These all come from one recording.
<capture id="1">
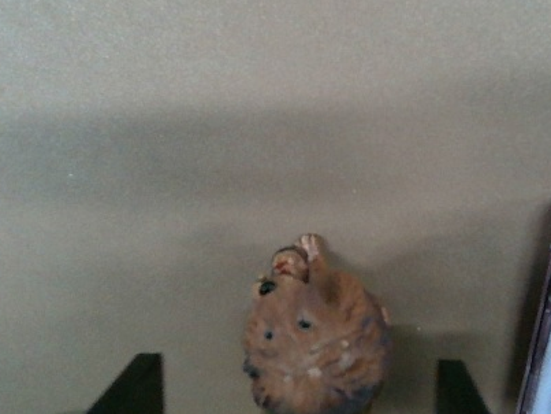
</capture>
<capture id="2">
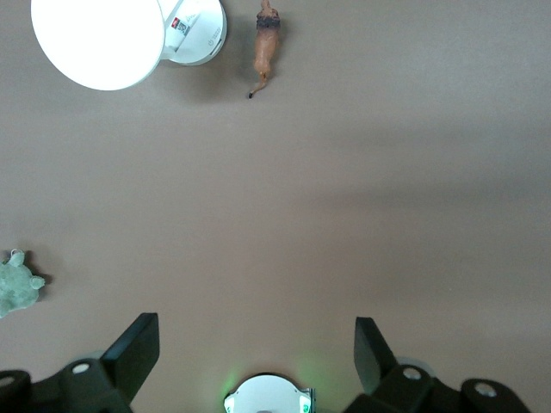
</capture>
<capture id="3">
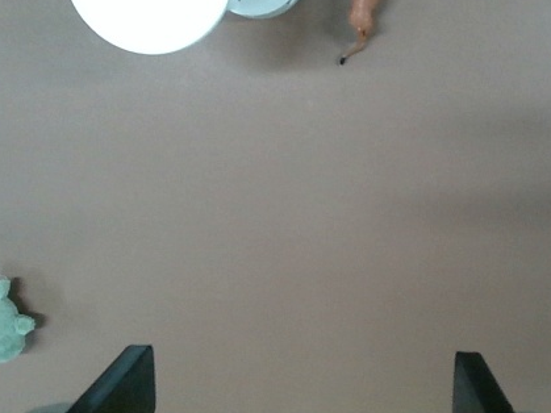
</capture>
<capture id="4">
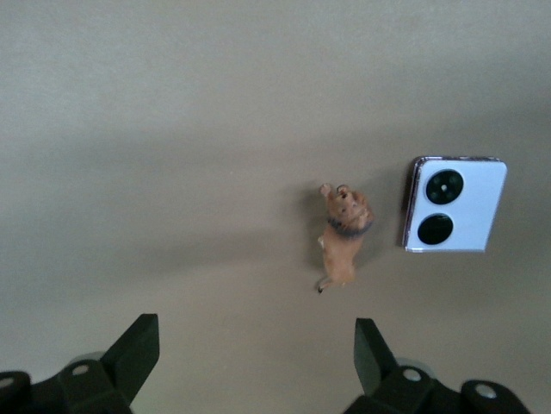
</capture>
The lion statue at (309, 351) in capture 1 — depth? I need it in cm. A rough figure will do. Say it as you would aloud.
eleven centimetres
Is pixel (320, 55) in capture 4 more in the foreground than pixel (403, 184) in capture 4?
yes
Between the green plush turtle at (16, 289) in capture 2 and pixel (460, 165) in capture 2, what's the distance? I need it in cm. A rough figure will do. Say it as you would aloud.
eighty-two centimetres
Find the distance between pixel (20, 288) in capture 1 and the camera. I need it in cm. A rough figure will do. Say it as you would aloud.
twenty centimetres
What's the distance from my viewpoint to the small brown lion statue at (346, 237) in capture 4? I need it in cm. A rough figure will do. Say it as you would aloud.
twenty-five centimetres
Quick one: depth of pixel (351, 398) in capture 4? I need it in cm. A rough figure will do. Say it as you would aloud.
thirty-nine centimetres
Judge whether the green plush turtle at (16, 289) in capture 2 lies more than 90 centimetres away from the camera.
no
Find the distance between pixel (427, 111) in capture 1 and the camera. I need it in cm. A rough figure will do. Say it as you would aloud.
fifteen centimetres
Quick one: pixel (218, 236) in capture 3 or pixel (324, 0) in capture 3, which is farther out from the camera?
pixel (218, 236) in capture 3
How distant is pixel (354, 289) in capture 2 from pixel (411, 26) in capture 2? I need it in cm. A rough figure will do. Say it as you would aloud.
forty-six centimetres
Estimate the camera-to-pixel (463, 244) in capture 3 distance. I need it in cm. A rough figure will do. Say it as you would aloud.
fifty-nine centimetres
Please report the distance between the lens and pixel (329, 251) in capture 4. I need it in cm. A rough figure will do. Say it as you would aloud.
twenty-seven centimetres
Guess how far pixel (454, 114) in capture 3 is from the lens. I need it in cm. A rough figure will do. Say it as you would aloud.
fifty-five centimetres
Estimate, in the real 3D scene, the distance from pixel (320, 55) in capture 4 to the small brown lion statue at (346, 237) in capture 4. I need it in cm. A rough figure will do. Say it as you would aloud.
fourteen centimetres
